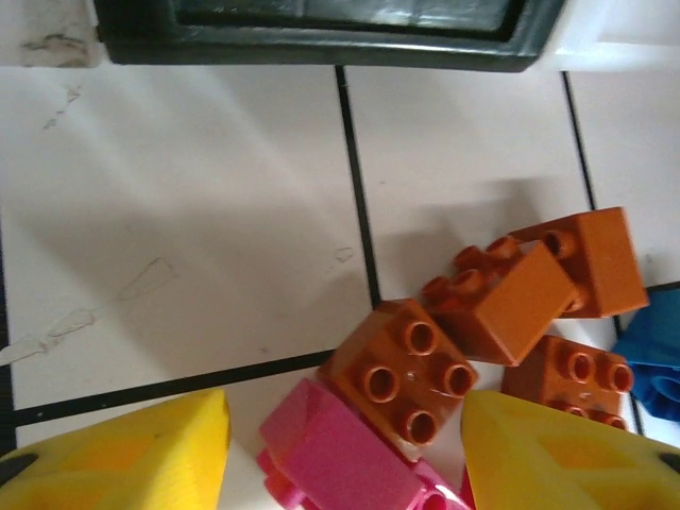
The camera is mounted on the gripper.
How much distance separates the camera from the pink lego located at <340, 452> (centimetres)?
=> 9.2 centimetres
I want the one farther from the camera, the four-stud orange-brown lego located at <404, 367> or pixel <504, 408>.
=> The four-stud orange-brown lego located at <404, 367>
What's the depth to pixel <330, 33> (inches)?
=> 4.1 inches
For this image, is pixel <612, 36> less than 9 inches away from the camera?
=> Yes
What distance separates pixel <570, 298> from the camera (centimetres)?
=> 11.7 centimetres
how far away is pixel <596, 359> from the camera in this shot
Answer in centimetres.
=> 13.2 centimetres
